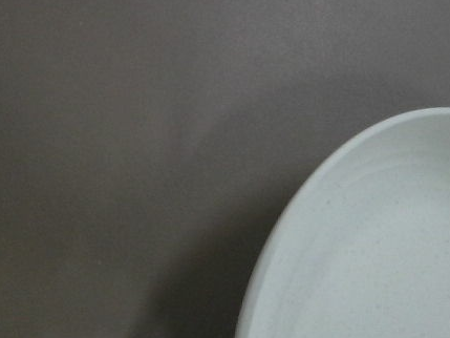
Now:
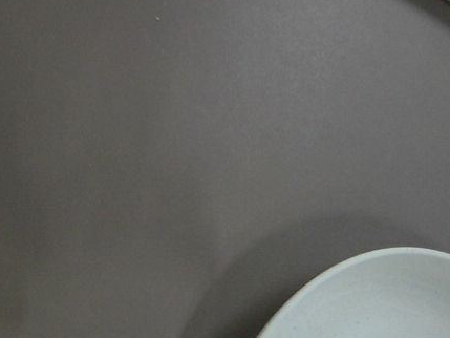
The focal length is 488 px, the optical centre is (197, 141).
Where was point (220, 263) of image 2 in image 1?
[225, 135]
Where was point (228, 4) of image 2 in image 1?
out of view
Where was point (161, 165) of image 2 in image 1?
[159, 28]
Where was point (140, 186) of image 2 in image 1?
[136, 49]
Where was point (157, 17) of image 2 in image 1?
out of view
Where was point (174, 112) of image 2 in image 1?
out of view
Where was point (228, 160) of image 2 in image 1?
[232, 27]
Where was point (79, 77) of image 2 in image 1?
out of view
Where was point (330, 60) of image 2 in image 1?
out of view
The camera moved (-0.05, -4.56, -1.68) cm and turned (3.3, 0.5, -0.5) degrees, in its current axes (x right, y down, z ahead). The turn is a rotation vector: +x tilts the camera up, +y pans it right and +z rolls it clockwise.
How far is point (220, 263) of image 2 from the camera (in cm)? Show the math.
Match in image 1: (225, 135)
Lens distortion: small
Corrected for the turn = (225, 135) rotated by (-3.3, -0.5, 0.5) degrees = (221, 163)
Parallax in y = 163 - 263 = -100 px
Pixels from centre = 163 - 141 = 22 px
Depth = (focal length · move down - pixels from centre · move ahead) / parallax = (488 · (-4.56) - 22 · (-1.68)) / (-100) = (-2225.28 - (-36.96)) / (-100) = -2188.32 / (-100) = 21.9 cm
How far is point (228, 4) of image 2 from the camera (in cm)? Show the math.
Match in image 1: out of view, so can't triangulate
Estimated depth ≈ 24.9 cm
